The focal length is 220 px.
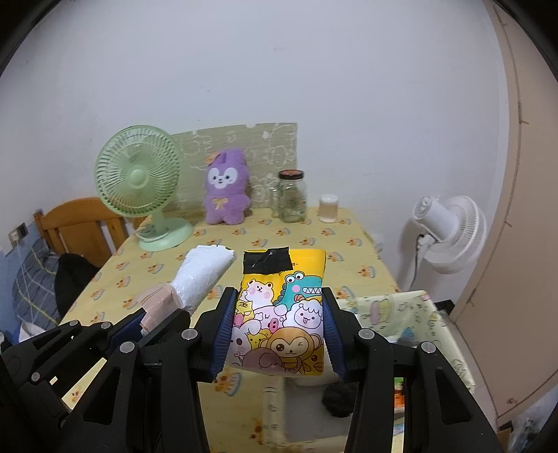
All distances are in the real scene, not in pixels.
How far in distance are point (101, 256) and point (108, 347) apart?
102.0cm

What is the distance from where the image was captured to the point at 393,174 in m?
0.642

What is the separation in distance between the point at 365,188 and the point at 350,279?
405 mm

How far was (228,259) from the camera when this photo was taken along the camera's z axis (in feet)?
0.556

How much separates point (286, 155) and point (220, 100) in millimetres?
269

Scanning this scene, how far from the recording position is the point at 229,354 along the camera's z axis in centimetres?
9.6

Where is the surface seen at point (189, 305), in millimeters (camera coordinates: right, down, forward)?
(-59, 44, 131)

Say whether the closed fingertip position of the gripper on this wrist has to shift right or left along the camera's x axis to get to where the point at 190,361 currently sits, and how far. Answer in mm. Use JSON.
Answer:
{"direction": "left", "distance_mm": 33}

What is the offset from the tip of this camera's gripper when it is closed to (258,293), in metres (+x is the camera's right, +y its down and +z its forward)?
(-0.011, -0.007, -0.016)

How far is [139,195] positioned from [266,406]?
456mm

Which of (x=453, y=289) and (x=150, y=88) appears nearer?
(x=150, y=88)

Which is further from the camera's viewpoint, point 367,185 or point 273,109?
point 367,185

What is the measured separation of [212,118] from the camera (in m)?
0.558

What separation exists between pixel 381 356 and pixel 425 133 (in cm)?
80.7

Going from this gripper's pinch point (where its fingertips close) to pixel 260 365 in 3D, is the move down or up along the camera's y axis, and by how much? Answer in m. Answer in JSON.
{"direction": "down", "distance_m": 0.023}

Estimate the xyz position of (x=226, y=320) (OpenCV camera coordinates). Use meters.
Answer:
(-0.023, 0.038, 0.092)

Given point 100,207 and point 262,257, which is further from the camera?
point 100,207

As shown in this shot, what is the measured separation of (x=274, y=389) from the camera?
0.464 feet

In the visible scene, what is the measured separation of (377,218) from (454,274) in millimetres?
688

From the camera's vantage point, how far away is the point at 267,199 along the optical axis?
696mm

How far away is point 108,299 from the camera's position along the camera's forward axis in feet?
1.116

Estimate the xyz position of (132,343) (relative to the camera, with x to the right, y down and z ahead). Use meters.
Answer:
(-0.058, 0.042, 0.065)

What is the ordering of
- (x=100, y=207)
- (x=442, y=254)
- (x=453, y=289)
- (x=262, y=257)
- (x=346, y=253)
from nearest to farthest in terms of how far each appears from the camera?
(x=262, y=257)
(x=346, y=253)
(x=442, y=254)
(x=100, y=207)
(x=453, y=289)

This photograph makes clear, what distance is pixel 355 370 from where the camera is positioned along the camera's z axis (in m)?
0.063

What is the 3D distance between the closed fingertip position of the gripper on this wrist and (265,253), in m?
0.029

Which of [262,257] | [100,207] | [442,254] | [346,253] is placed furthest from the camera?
[100,207]

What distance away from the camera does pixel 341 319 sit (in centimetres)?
8.7
